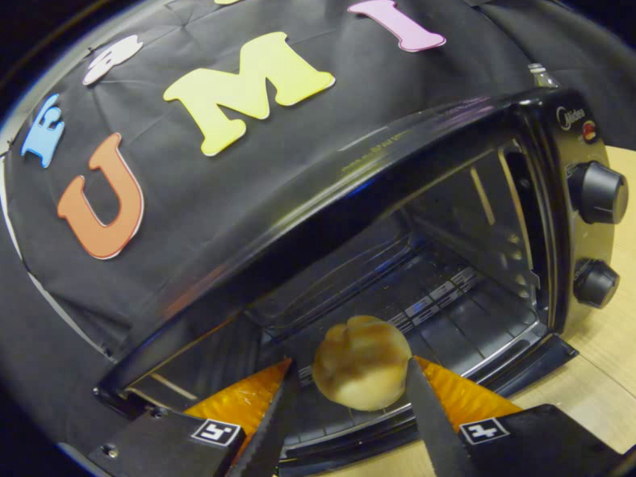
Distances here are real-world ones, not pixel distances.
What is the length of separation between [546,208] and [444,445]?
5.00 inches

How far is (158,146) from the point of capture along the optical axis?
50.0 cm

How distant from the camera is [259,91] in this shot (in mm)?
495

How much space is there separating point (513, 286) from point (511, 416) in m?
0.136

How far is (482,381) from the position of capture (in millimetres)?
131

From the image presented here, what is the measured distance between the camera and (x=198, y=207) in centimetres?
54.0

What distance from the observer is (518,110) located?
2.69 inches

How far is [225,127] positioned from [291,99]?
0.161 metres

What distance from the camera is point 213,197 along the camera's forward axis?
0.539 m

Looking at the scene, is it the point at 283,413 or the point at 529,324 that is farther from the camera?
the point at 529,324

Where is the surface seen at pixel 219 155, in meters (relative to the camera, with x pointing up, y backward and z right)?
(0.213, -0.522, -0.224)

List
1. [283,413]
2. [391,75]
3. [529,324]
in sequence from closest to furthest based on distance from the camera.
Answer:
[283,413], [529,324], [391,75]

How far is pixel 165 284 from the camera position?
495mm

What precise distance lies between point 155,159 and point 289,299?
506 mm

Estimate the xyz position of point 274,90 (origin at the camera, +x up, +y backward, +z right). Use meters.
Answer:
(0.385, -0.497, -0.112)

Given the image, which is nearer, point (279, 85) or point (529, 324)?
point (529, 324)

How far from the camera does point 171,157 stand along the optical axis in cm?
51.0
